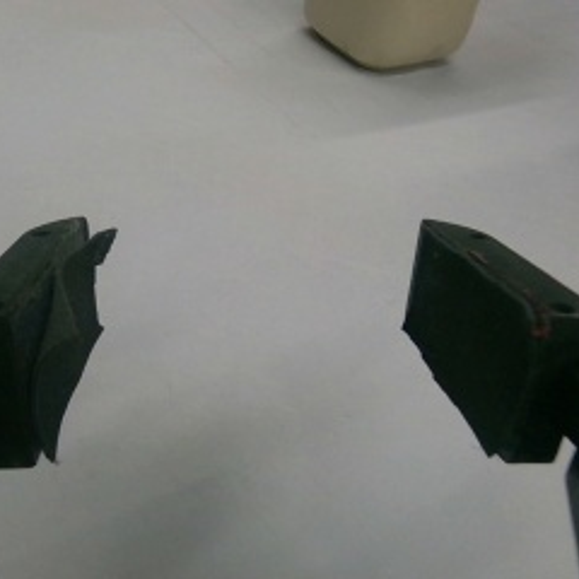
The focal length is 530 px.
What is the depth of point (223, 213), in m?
0.20
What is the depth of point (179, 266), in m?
0.18
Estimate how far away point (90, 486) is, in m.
0.13
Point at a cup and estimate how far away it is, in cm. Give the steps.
Pixel: (392, 32)
Edges: (314, 36), (466, 36)
Apparent span = 466 - 314 = 152 px
Actual span ≈ 8.8 cm
Distance from the camera = focal length * actual span / apparent span = 530 * 8.8 / 152 = 30.7 cm
